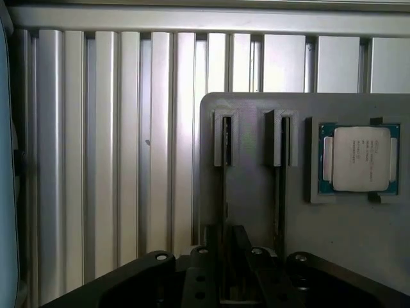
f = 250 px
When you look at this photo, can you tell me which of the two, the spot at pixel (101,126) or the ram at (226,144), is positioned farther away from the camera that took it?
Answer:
the spot at pixel (101,126)
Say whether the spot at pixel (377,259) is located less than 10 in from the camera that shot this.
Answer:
yes
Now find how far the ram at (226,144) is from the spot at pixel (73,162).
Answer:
11.4 cm
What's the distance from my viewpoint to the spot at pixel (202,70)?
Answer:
18.4 cm
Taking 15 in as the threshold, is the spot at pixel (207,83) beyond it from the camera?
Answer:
no
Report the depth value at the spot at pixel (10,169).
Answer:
14.9 cm
